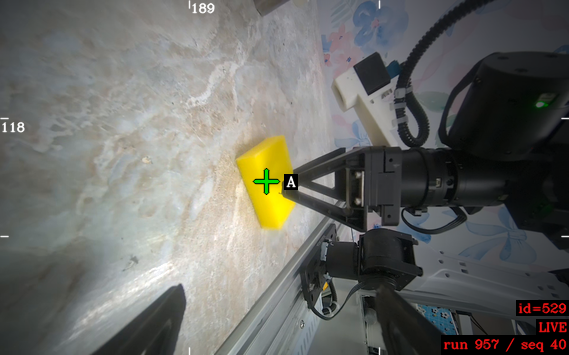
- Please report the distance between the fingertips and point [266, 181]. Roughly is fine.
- 13 cm in a straight line.
